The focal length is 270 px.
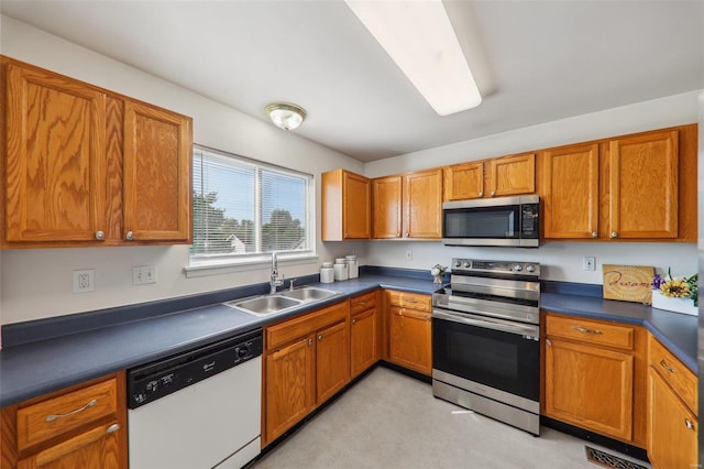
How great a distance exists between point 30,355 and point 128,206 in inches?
30.3

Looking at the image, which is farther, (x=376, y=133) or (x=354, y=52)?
(x=376, y=133)

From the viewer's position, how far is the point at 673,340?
134 cm

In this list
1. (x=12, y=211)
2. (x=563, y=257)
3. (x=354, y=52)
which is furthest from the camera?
(x=563, y=257)

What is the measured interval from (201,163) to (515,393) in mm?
2987

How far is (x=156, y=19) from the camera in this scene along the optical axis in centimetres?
132

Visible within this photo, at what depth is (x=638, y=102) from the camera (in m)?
2.14

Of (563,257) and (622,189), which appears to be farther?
(563,257)

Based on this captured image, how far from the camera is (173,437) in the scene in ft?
4.31

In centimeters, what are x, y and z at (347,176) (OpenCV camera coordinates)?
(-5, -64, 299)

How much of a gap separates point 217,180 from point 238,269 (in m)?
0.75

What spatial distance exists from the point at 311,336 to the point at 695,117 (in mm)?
3304

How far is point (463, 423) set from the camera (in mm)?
2094

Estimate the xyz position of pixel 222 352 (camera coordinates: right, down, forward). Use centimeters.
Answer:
(-72, 66, 151)

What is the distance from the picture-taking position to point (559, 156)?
220 cm

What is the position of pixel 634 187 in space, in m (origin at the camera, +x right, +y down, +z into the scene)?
(2.02, -0.34, 1.93)

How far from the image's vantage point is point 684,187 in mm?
1783

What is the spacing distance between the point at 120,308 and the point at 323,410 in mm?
1656

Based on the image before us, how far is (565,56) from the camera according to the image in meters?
1.59

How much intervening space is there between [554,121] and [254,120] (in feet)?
9.01

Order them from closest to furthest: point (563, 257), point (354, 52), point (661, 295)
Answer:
point (354, 52) < point (661, 295) < point (563, 257)

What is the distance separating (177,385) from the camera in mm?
1331

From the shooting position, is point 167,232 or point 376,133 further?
point 376,133
